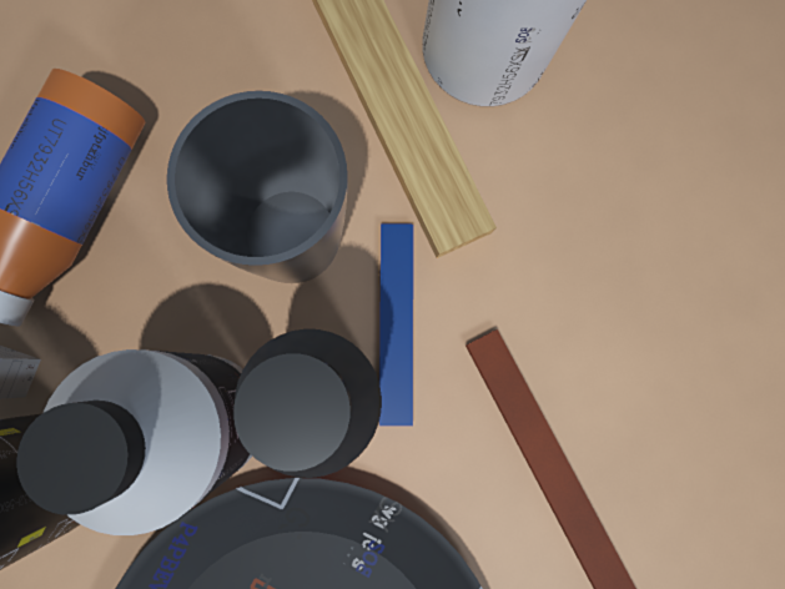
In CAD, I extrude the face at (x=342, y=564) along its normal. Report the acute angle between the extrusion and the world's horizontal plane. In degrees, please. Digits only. 90
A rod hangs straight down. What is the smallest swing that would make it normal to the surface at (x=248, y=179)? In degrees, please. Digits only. 85
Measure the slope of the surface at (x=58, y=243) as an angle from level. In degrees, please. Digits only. 66
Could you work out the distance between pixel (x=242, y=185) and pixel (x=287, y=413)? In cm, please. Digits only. 14.4
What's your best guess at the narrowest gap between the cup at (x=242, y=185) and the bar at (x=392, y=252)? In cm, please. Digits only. 2.0
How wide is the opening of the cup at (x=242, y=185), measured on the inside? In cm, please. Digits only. 5.7
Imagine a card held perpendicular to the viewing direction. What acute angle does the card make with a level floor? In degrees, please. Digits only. 8
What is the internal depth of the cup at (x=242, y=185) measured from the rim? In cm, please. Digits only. 8.9
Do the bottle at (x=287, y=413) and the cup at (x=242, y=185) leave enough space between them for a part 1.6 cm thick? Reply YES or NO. YES.
